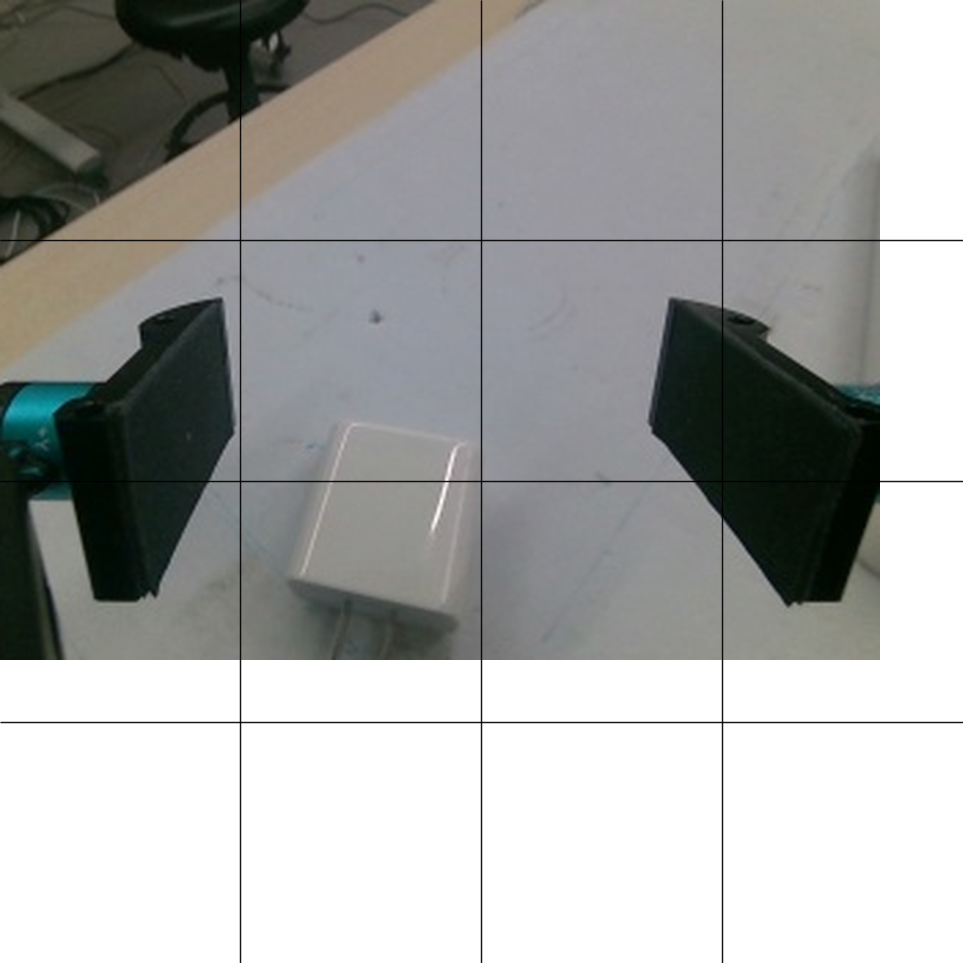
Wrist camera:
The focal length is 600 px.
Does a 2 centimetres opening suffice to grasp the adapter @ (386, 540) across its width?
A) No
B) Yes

A) No

